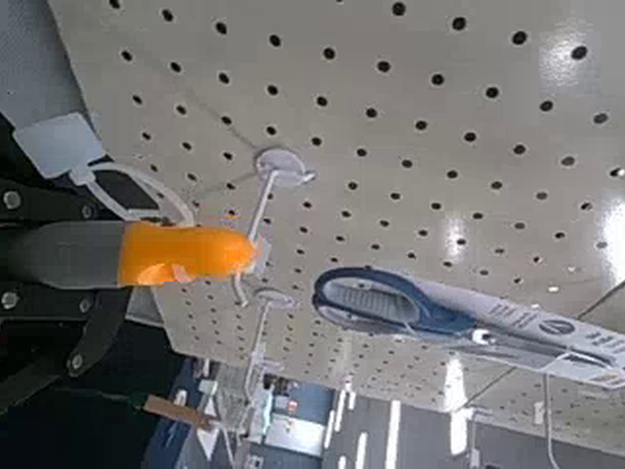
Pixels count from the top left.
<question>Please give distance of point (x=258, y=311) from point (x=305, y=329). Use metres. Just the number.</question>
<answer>0.055</answer>
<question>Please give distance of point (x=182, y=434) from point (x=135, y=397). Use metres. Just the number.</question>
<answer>1.623</answer>
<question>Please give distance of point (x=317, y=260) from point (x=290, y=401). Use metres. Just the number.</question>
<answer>3.808</answer>
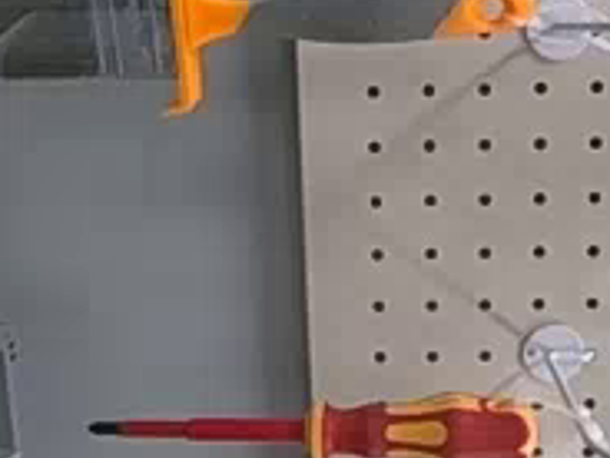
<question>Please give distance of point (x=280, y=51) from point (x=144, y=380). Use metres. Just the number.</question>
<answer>0.215</answer>
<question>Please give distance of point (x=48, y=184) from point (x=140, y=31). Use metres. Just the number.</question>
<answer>0.189</answer>
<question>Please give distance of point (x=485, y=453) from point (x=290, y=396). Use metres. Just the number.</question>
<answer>0.164</answer>
